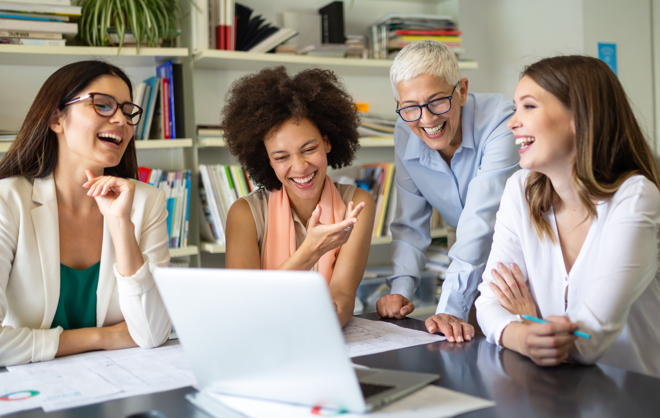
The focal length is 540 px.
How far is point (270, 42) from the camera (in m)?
2.551
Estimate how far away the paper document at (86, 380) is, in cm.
109.2
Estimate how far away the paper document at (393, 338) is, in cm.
131.4
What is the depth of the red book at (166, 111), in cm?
244.5
